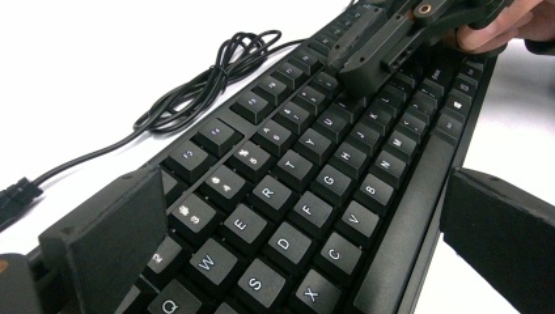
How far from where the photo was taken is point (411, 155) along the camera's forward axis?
0.154 m

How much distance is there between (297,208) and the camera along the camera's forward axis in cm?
12.4

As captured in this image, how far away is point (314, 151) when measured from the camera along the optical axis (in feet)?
0.473

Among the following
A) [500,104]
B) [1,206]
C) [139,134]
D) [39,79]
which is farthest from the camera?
[500,104]

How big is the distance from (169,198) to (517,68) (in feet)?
1.008

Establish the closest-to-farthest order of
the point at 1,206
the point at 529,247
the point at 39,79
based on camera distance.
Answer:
1. the point at 529,247
2. the point at 1,206
3. the point at 39,79

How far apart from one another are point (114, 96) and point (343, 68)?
0.461 ft

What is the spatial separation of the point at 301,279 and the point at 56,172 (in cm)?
12.3

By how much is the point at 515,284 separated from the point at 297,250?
0.068 metres

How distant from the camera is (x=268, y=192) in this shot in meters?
0.127

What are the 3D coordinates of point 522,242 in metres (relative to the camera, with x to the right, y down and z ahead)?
(0.054, 0.019, 0.062)

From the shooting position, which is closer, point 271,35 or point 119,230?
point 119,230

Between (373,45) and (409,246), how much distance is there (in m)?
0.100

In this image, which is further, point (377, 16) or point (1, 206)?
point (377, 16)

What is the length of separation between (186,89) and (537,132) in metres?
0.247

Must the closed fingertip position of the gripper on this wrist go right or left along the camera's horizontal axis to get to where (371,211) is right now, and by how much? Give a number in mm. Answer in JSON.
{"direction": "right", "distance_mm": 34}

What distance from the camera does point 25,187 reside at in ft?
0.407

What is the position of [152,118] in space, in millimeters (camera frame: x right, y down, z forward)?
(-69, -21, 157)

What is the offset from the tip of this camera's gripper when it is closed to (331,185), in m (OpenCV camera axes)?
(0.016, 0.006, 0.020)

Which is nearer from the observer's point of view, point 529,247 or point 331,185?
point 529,247

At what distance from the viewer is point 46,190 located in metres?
0.136

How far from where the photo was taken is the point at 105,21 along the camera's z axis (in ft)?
0.741

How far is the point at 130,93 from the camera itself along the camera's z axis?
18.1 cm

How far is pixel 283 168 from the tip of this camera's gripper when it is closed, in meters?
0.023

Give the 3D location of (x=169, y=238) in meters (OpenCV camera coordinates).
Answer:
(-0.041, 0.031, 0.109)

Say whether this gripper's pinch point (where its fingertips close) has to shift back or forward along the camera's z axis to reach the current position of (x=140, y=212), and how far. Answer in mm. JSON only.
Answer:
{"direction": "back", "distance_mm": 39}

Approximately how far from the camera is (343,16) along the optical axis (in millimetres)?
234
